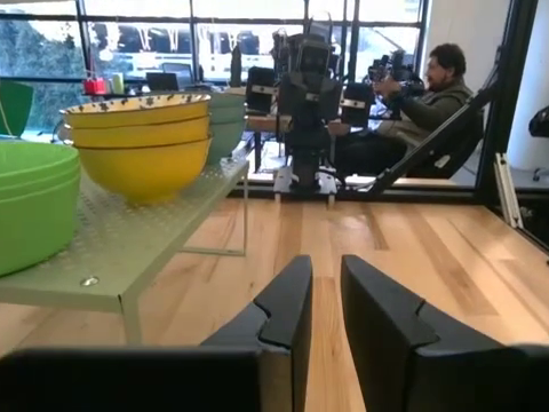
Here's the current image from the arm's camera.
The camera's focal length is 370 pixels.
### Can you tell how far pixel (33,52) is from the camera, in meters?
4.194

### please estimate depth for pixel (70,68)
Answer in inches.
164.7

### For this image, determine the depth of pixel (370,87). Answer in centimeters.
56.5

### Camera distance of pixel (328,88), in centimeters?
53.4

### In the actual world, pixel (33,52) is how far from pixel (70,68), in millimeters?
435

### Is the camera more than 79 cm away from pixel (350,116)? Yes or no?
No

